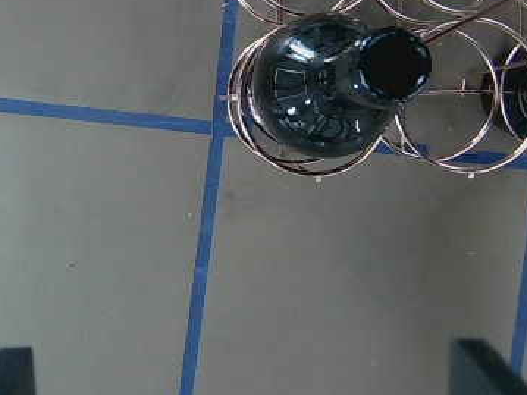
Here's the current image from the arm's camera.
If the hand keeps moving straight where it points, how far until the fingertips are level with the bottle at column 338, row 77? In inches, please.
4.0 inches.

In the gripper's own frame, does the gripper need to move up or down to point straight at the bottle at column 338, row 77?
Up.

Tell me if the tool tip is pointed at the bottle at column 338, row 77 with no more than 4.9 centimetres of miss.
No.

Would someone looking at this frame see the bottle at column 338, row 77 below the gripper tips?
No.

